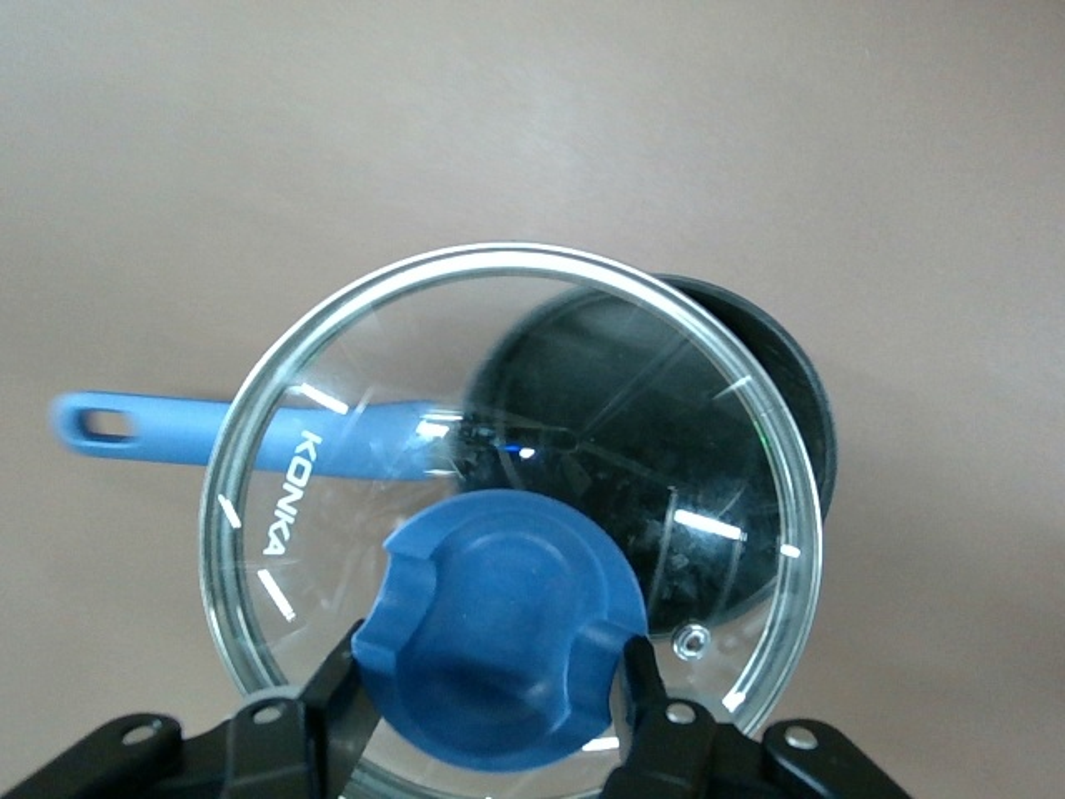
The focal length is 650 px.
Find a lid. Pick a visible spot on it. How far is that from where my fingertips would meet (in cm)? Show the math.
Where the fingertips would meet: at (497, 650), depth ≈ 16.4 cm
Lid: at (553, 373), depth ≈ 18.5 cm
Forward = object depth - fingertip depth = 18.5 - 16.4 = 2.1 cm
Right of the fingertips ≈ 1.5 cm
Down from the fingertips ≈ -7.2 cm
Straight-line distance = √(forward² + right² + down²) = √(2.1² + 1.5² + (-7.2)²) = 7.6 cm
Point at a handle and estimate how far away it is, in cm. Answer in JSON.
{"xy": [375, 441], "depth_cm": 18.4}
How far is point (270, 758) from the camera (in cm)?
9.7
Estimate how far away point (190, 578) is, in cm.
40.7
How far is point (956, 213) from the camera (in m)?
0.336
